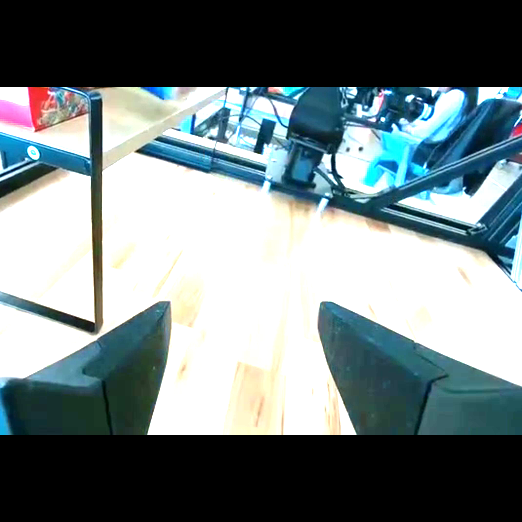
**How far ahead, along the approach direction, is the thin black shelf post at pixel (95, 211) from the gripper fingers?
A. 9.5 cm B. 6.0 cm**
A. 9.5 cm

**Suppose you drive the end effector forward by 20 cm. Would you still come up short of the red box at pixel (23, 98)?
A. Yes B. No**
B. No

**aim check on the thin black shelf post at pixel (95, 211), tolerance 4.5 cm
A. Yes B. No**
B. No

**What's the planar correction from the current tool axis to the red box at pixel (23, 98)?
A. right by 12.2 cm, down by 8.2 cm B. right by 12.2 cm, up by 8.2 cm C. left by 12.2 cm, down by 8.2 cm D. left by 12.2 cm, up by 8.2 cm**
D. left by 12.2 cm, up by 8.2 cm

